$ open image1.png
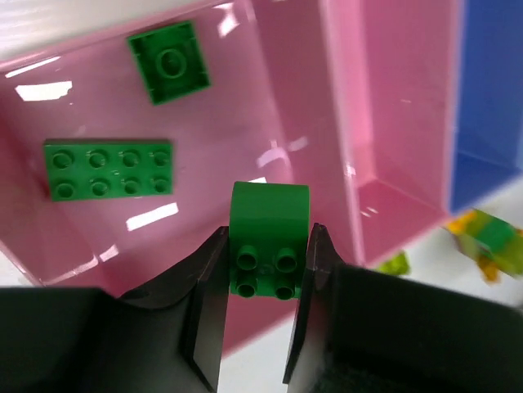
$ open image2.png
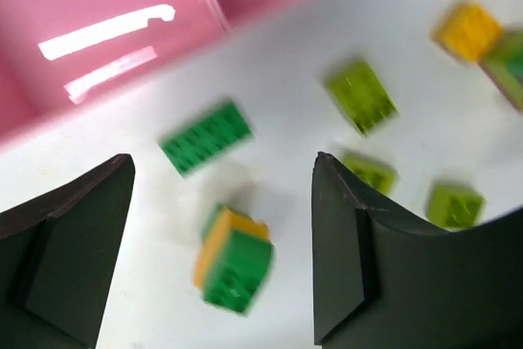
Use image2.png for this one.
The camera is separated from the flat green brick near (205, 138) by 28.3 centimetres.
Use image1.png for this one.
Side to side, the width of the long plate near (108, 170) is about 3.2 centimetres.
